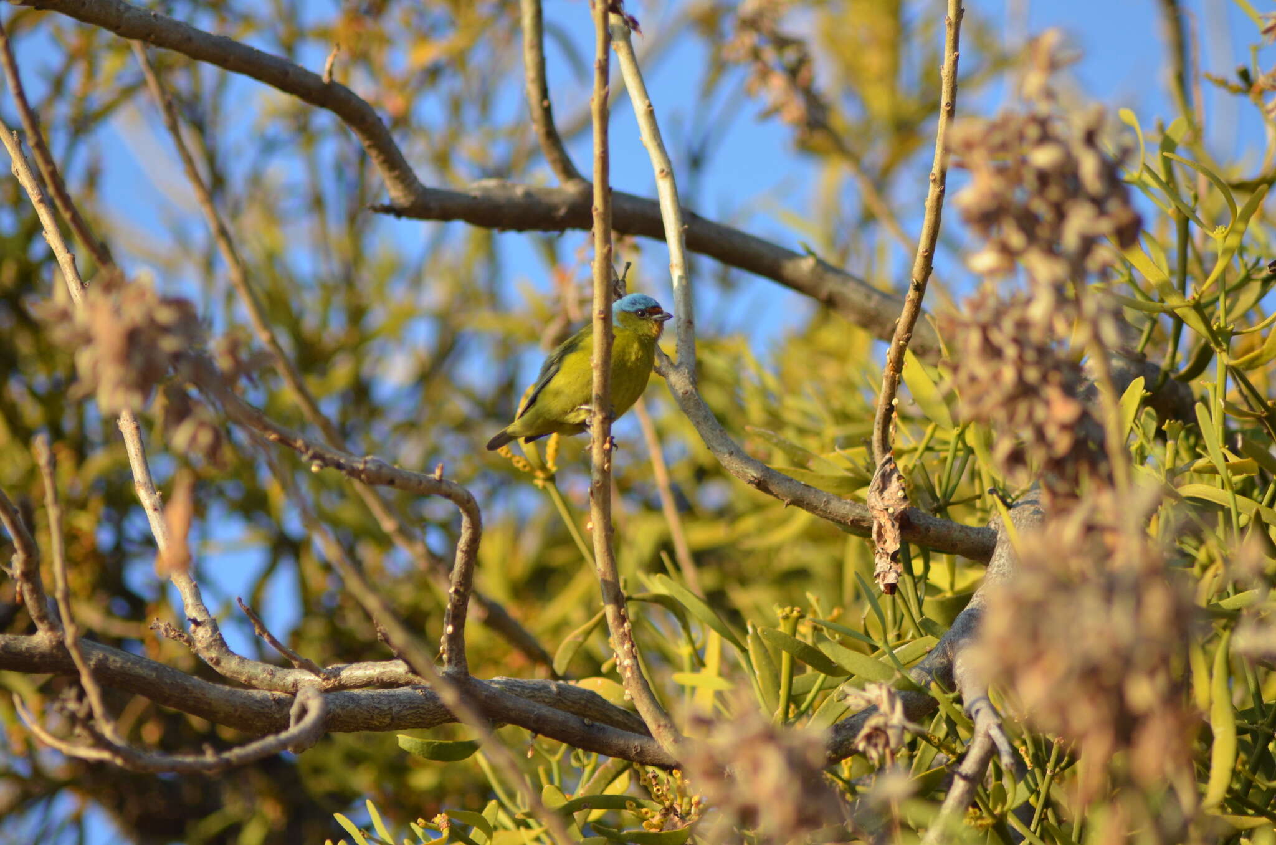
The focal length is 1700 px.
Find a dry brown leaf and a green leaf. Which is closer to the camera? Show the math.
Dry brown leaf: pixel (887, 522), depth ≈ 96.6 cm
Green leaf: pixel (1221, 728), depth ≈ 69.5 cm
Depths: 69.5 < 96.6
Answer: green leaf
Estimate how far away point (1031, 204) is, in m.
0.574
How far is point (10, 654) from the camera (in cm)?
85.8
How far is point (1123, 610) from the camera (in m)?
0.534
